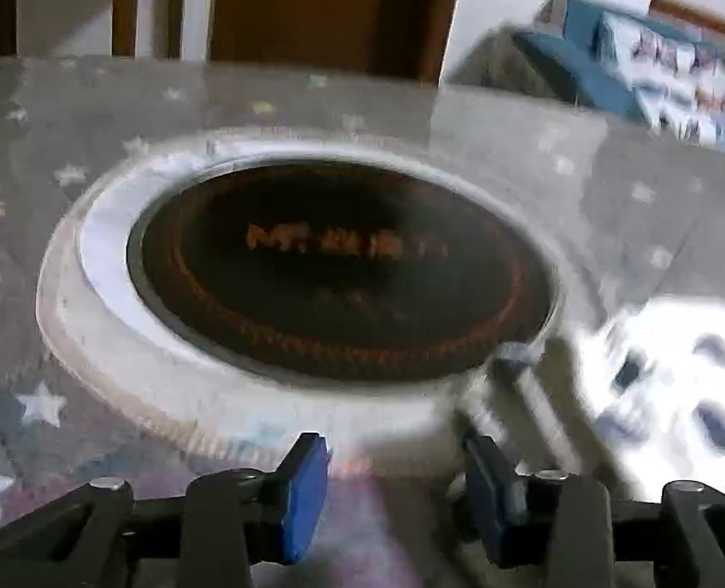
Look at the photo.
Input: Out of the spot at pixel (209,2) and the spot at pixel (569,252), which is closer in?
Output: spot at pixel (569,252)
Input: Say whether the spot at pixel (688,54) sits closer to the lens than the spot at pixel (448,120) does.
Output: no
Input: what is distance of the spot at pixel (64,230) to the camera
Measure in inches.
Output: 12.3
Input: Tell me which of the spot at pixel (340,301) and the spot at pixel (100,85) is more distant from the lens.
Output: spot at pixel (100,85)
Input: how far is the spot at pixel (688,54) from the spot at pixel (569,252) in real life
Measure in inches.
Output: 83.4
